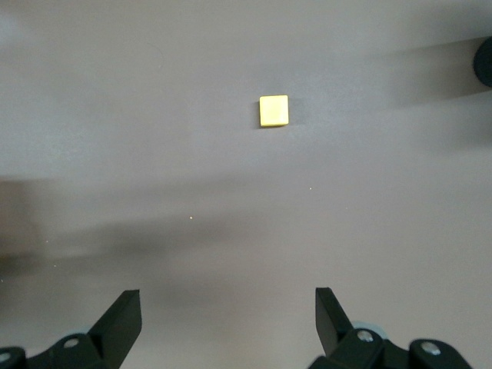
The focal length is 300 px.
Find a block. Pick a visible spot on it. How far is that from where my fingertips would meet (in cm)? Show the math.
Where the fingertips would meet: pixel (228, 294), depth ≈ 16.4 cm
Block: pixel (274, 111), depth ≈ 51.5 cm
Forward = object depth - fingertip depth = 51.5 - 16.4 = 35.1 cm
Right of the fingertips ≈ 5.7 cm
Down from the fingertips ≈ -18.8 cm
Distance = sqrt(forward^2 + right^2 + down^2) = sqrt(35.1^2 + 5.7^2 + (-18.8)^2) = 40.2 cm
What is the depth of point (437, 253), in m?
0.583
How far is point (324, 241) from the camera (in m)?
0.589
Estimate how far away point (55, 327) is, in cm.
64.0
